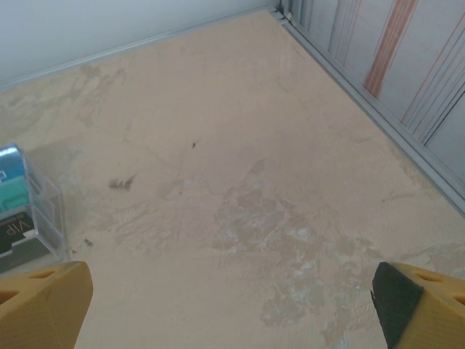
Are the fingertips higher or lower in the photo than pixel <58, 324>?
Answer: Higher.
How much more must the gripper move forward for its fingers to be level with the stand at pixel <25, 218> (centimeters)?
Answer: 15.1 cm.
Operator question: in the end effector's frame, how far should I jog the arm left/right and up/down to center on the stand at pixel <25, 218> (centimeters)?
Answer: 19.8 cm left / 8.8 cm down.
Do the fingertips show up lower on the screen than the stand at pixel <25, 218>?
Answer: Yes.
